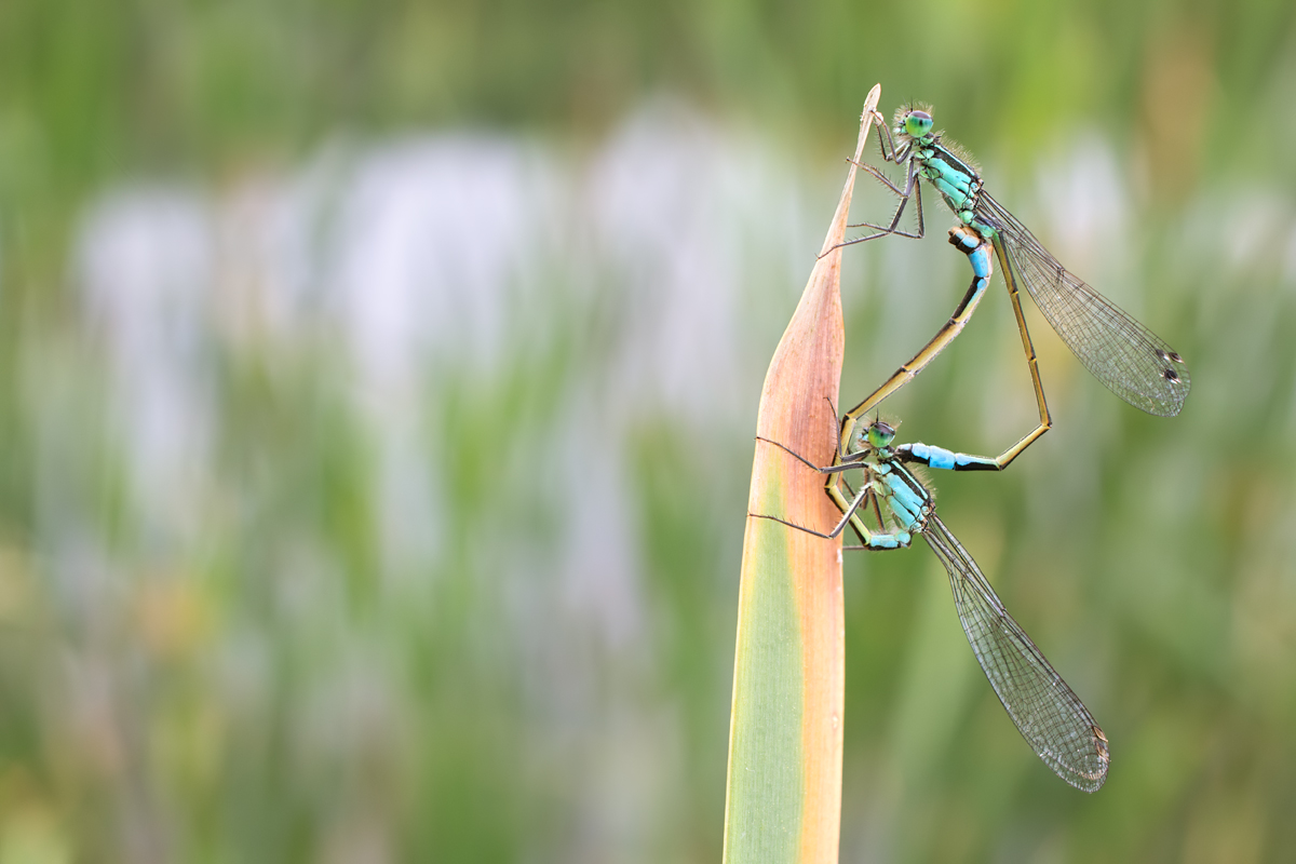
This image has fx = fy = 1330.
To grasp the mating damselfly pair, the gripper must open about 2.5 centimeters.
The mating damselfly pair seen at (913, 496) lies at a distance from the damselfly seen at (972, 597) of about 0.9 centimeters.
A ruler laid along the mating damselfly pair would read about 4.0 centimeters.
